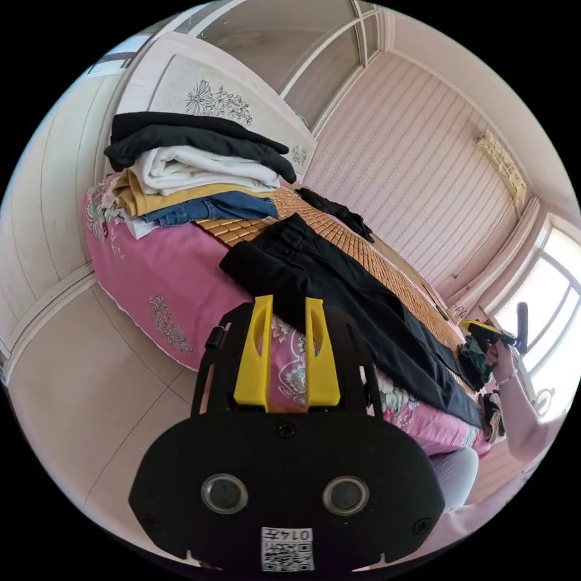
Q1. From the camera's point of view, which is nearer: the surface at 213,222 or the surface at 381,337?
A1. The surface at 381,337

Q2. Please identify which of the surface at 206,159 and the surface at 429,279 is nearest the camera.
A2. The surface at 206,159

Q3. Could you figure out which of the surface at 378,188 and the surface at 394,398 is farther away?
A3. The surface at 378,188

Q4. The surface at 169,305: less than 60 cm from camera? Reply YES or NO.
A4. YES

